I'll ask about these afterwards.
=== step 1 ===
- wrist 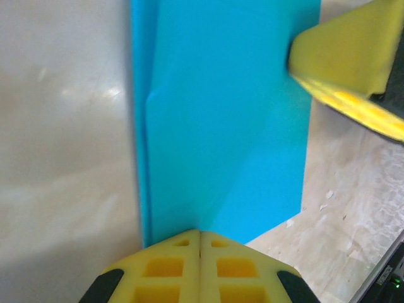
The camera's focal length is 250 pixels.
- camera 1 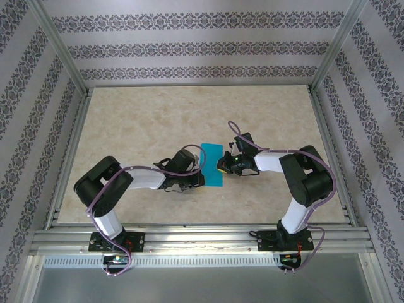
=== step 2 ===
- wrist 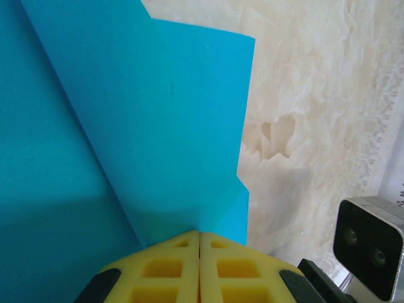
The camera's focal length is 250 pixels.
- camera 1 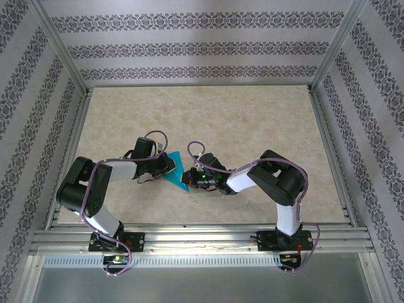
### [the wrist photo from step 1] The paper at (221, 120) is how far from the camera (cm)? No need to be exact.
9 cm.

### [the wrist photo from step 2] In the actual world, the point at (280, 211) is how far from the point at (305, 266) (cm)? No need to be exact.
4 cm.

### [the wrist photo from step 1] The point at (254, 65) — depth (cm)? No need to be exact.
10 cm.

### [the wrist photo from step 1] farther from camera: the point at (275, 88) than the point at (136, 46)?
Yes.

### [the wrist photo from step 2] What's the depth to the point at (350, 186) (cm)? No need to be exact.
33 cm.

